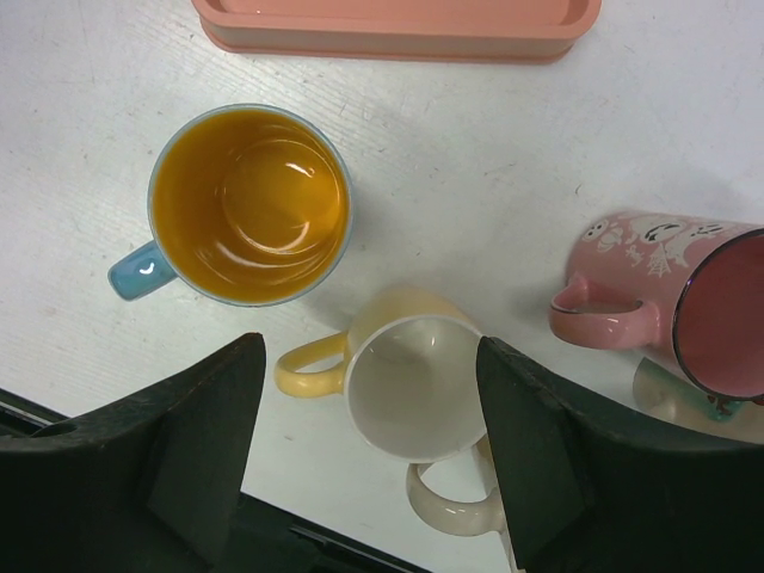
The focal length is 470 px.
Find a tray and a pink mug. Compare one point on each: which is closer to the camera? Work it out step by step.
Tray: pixel (462, 30), depth ≈ 25.6 cm
Pink mug: pixel (666, 285), depth ≈ 22.5 cm
Depths: 22.5 < 25.6
Answer: pink mug
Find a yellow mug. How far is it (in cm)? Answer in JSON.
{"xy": [404, 375], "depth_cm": 31.8}
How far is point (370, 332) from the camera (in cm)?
22.8
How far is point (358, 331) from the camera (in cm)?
25.0
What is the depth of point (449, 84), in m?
0.297
